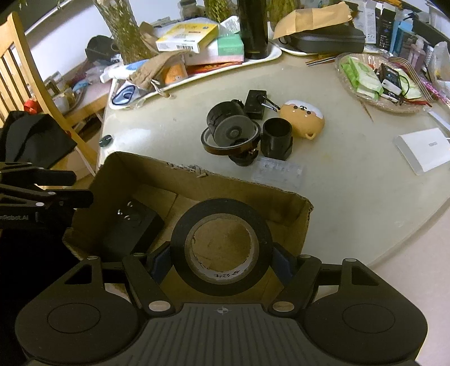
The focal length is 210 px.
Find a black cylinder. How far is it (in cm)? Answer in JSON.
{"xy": [229, 123], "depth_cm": 26.2}
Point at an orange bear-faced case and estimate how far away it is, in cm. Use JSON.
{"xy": [304, 118], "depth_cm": 26.6}
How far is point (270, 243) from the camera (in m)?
0.130
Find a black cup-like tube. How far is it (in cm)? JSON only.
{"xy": [277, 136], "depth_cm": 24.9}
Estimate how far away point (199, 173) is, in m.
0.207
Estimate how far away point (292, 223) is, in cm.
20.9
